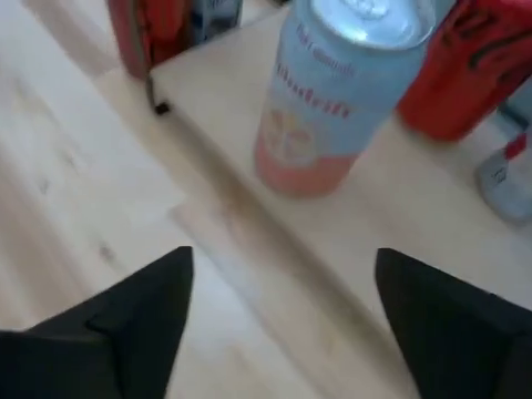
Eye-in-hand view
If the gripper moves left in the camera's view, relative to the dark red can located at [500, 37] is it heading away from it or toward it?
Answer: away from it
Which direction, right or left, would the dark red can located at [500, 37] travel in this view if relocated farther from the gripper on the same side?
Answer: right
